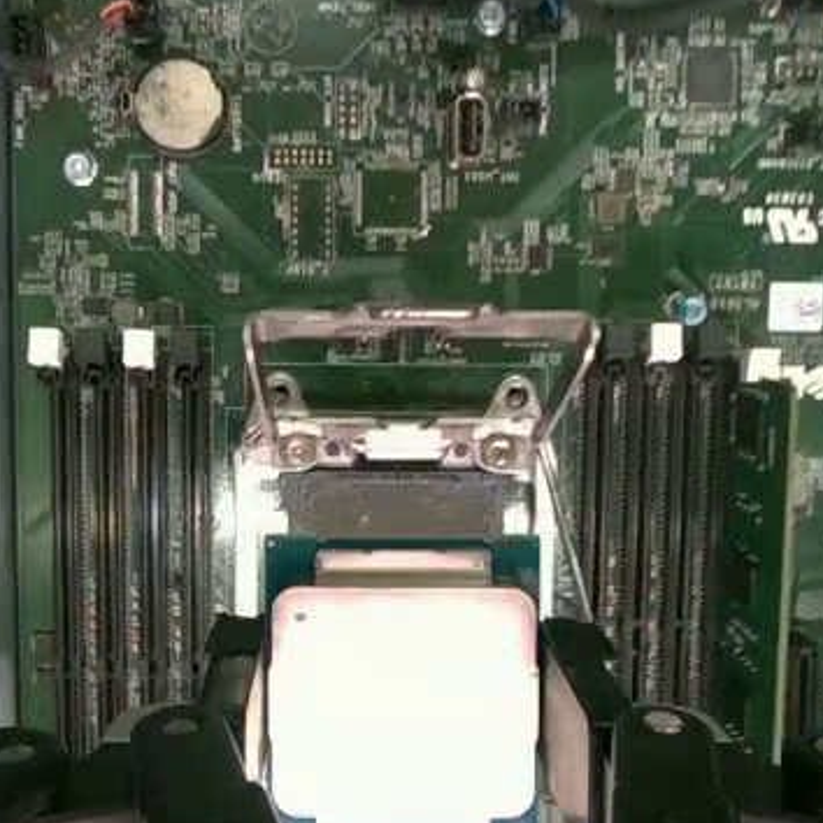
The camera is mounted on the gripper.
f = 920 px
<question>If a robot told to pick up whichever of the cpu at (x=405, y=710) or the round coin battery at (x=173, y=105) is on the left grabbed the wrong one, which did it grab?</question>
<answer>the cpu</answer>
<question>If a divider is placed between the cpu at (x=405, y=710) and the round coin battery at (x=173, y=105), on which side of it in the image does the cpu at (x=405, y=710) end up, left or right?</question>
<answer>right</answer>
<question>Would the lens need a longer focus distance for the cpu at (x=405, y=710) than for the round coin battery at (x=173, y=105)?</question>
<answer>no</answer>
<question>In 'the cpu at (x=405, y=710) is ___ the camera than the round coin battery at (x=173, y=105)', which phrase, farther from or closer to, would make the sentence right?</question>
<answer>closer to</answer>
